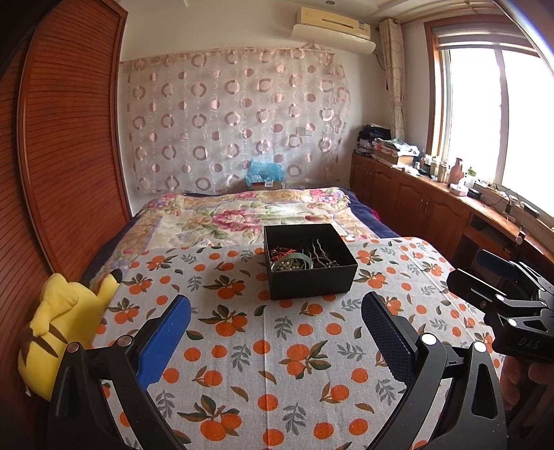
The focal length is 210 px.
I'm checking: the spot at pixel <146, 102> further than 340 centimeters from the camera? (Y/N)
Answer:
N
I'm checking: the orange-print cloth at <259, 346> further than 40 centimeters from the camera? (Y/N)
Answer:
N
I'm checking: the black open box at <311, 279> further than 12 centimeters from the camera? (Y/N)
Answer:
Y
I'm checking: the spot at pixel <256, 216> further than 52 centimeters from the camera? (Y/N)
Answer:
Y
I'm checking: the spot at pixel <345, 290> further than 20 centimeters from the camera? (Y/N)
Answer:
Y
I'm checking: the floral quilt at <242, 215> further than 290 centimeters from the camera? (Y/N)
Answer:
N
